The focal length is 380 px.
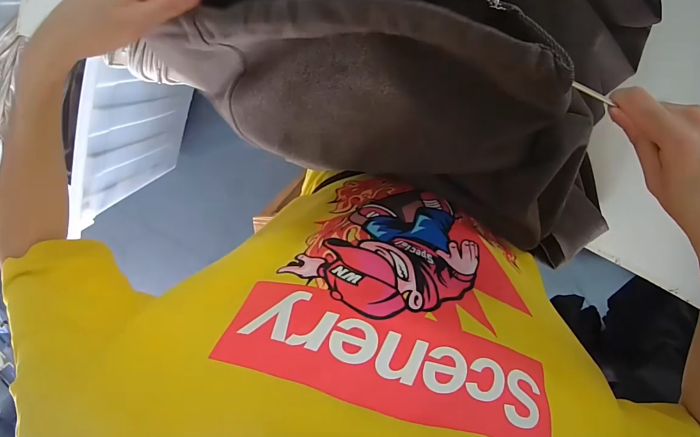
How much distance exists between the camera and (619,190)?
0.398 metres

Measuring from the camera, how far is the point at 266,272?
0.255 m

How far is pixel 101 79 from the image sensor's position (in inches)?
27.84

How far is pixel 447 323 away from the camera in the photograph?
0.234 metres

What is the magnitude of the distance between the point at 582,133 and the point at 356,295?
23.5 centimetres

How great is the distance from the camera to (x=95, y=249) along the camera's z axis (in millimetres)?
272

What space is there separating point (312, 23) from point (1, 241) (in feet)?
1.025

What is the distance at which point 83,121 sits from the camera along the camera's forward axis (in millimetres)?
720

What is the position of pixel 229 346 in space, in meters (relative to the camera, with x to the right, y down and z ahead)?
(-0.065, 0.072, 0.193)

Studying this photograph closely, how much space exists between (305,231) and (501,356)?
17.8cm

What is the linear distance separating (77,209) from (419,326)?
3.282ft

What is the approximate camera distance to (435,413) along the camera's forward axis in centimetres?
18.2

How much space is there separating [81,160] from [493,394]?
991 millimetres

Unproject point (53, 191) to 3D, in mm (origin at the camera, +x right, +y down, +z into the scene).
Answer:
(-240, -18, 235)

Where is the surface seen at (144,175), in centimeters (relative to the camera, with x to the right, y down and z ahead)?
(-74.6, -14.9, 121.3)

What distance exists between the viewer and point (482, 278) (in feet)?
0.913

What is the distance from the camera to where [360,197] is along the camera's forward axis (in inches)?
13.50
